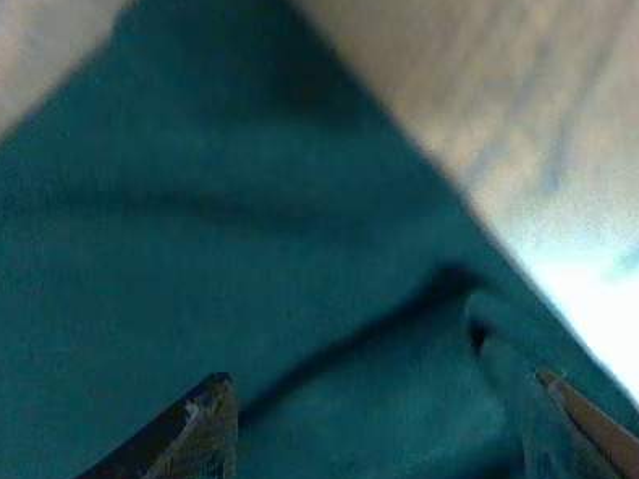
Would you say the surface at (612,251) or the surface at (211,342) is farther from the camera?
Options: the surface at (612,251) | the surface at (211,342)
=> the surface at (211,342)
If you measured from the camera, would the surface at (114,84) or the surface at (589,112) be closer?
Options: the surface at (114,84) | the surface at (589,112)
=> the surface at (589,112)
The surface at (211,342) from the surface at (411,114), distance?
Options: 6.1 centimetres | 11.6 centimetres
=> 11.6 centimetres
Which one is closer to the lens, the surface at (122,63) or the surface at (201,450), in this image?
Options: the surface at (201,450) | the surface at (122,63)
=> the surface at (201,450)
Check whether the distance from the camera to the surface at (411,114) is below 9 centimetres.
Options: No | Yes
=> No
